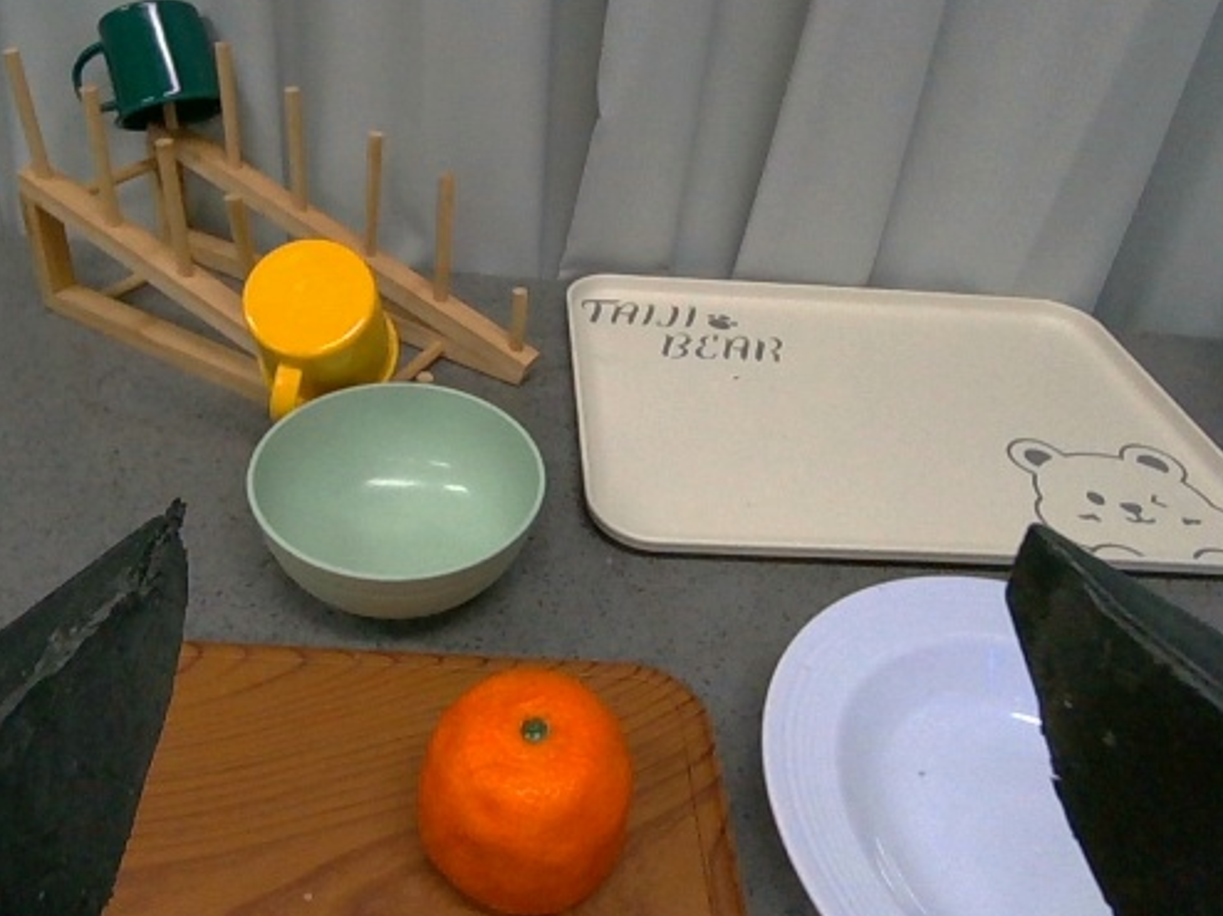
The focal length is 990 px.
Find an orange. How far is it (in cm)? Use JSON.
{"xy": [526, 790], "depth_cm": 30.7}
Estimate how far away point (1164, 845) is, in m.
0.078
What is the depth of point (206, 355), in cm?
61.3
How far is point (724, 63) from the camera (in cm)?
65.6
